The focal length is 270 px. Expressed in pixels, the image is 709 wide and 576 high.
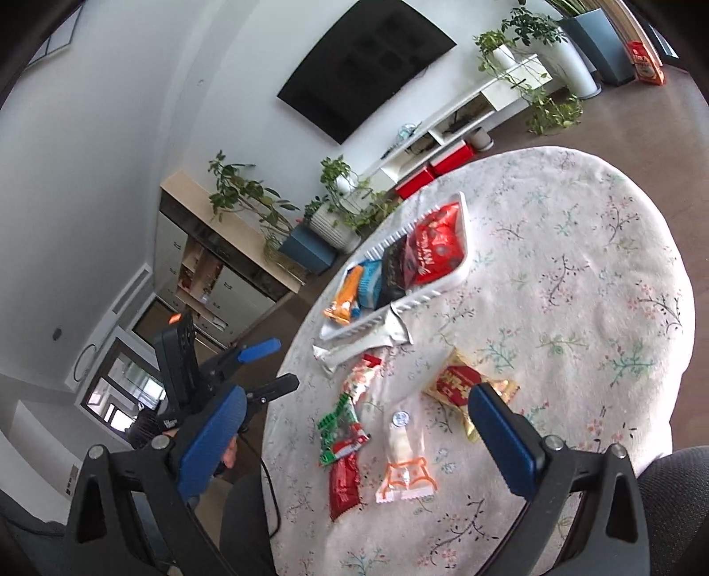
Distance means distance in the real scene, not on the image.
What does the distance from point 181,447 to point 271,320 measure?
3.673 metres

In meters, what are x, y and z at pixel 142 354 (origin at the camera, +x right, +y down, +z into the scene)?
(-3.759, 0.817, 3.644)

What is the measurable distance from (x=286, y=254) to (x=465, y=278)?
2.714 meters

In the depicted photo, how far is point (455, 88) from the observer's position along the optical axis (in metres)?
1.463

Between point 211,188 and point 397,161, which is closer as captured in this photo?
point 397,161

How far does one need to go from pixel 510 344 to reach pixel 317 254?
2627 millimetres

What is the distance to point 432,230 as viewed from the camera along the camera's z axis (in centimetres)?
32.8

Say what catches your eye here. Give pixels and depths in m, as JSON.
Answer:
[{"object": "red packet", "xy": [344, 481], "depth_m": 0.217}]

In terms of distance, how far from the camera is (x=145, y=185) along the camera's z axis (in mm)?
2407

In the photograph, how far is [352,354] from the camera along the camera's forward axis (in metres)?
0.332

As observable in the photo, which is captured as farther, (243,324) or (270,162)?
(243,324)

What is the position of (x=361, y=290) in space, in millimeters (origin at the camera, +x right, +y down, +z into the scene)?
(10, -26, 416)

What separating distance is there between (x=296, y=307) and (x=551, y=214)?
114.80 inches

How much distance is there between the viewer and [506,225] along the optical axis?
28.4 centimetres

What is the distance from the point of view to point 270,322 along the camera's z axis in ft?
11.742

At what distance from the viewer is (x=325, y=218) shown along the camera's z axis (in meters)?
2.365

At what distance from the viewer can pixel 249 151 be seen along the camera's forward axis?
233.2 cm

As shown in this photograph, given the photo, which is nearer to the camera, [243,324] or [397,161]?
[397,161]
